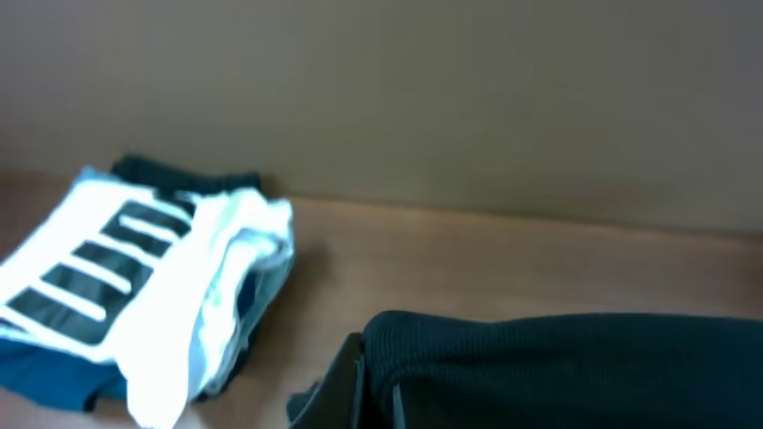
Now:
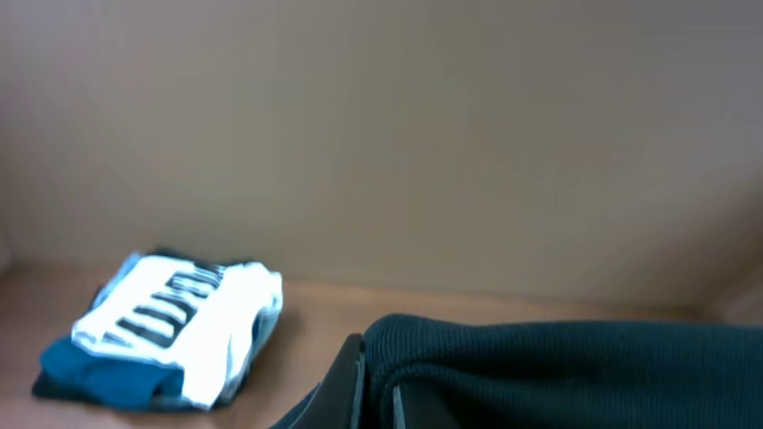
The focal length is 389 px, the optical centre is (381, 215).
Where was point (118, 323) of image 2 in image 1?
[19, 300]
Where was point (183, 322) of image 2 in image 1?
[126, 292]
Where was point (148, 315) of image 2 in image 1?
[71, 282]
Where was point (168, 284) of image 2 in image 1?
[109, 228]
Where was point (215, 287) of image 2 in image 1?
[180, 233]
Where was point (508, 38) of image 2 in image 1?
out of view
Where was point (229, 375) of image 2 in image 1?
[199, 383]
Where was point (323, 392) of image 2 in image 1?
on the gripper
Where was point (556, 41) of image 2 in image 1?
out of view
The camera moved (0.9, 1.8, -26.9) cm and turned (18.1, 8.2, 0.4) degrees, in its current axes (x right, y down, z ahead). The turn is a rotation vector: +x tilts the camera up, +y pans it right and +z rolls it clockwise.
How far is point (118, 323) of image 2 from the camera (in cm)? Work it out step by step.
Same point in image 1: (19, 300)
Lens distortion: small
Corrected for the turn = (19, 300) rotated by (-18.1, -8.2, -0.4) degrees = (-172, 479)
Disparity in x = -172 - 118 = -290 px
Pixels from centre = -172 - 381 = -553 px
Depth = (focal length * move right - pixels from centre * move ahead) / disparity = (389 * 0.9 - (-553) * (-26.9)) / (-290) = (350.1 - 14875.7) / (-290) = -14525.6 / (-290) = 50.1 cm
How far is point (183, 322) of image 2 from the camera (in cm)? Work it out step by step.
Same point in image 1: (126, 292)
Lens distortion: small
Corrected for the turn = (126, 292) rotated by (-18.1, -8.2, -0.4) degrees = (-6, 456)
Disparity in x = -6 - 183 = -189 px
Pixels from centre = -6 - 381 = -387 px
Depth = (focal length * move right - pixels from centre * move ahead) / disparity = (389 * 0.9 - (-387) * (-26.9)) / (-189) = (350.1 - 10410.3) / (-189) = -10060.2 / (-189) = 53.2 cm
